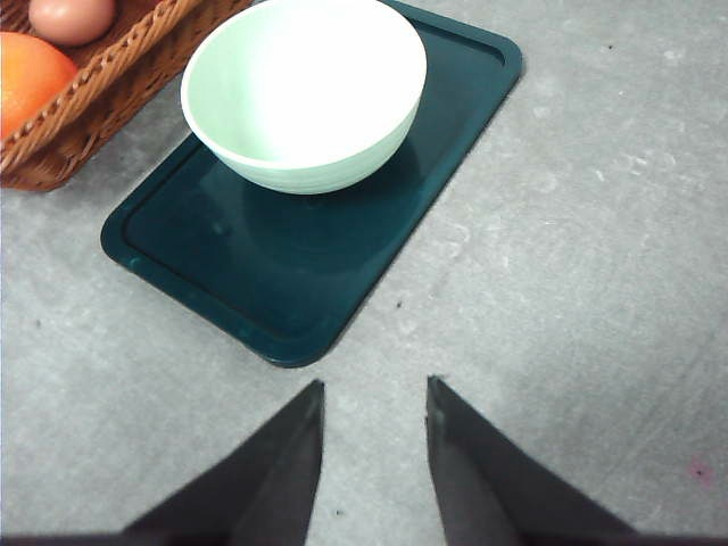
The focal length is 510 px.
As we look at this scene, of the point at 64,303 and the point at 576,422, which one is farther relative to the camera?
the point at 64,303

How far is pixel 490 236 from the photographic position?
294 millimetres

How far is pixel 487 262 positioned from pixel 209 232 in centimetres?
16.3

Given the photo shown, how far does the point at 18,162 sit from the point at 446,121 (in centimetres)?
24.6

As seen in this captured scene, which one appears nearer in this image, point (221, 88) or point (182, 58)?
point (221, 88)

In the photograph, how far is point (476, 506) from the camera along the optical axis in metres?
0.08

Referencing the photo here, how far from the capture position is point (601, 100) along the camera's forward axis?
1.091ft

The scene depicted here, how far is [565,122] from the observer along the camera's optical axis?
1.073 ft

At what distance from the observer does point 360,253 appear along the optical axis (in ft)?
0.96

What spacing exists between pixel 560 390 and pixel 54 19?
0.41 m

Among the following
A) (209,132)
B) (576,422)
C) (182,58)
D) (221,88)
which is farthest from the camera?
(182,58)

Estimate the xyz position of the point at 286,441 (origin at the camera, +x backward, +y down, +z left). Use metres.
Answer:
(-0.092, 0.030, 0.016)

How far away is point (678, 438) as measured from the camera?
0.782ft

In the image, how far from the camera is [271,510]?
7.8 centimetres

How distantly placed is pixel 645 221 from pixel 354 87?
7.52 inches

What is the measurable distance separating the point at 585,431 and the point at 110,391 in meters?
0.24

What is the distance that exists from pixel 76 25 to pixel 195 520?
41.0 centimetres

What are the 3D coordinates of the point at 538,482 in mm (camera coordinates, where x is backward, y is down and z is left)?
(-78, 32, -25)

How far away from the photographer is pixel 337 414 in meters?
0.26

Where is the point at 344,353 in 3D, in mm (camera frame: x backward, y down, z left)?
(-270, 43, 16)

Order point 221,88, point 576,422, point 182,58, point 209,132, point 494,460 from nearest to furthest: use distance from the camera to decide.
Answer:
point 494,460 < point 576,422 < point 209,132 < point 221,88 < point 182,58

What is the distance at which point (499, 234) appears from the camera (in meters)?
0.29

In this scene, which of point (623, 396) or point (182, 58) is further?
point (182, 58)
